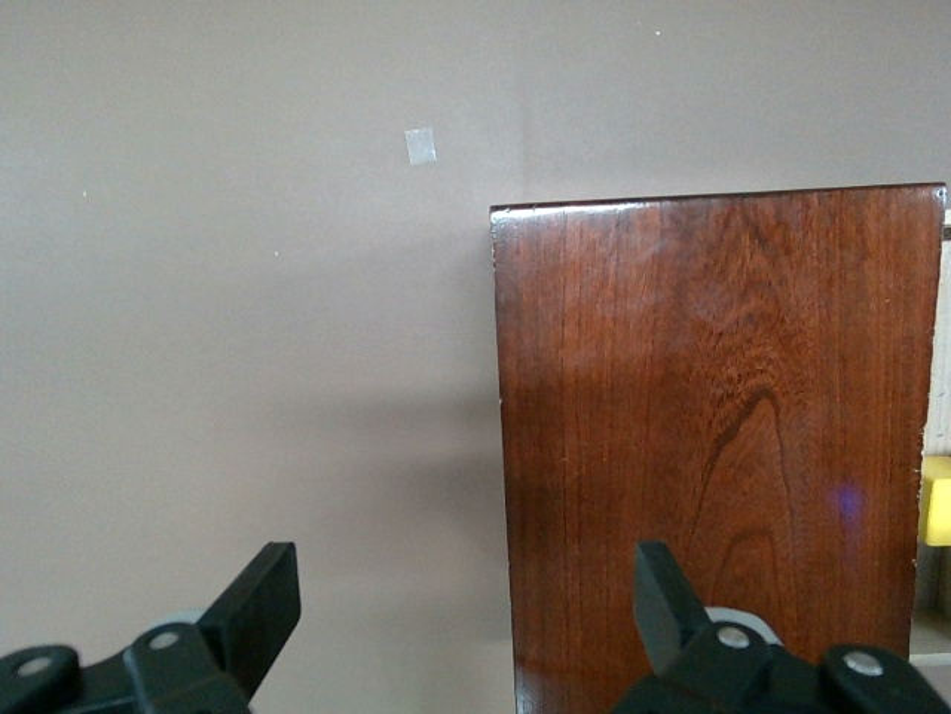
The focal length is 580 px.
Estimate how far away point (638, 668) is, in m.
0.366
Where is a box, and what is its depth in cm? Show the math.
Pixel: (713, 448)
Opposite edges: (504, 461), (922, 440)
Size in the image = sqrt((922 - 504)^2 + (461 - 440)^2) = 419 px
True size ≈ 25.2 cm
Distance = focal length * true size / size in the image = 580 * 25.2 / 419 = 34.9 cm
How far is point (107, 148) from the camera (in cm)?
52.4
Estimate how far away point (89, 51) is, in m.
0.510
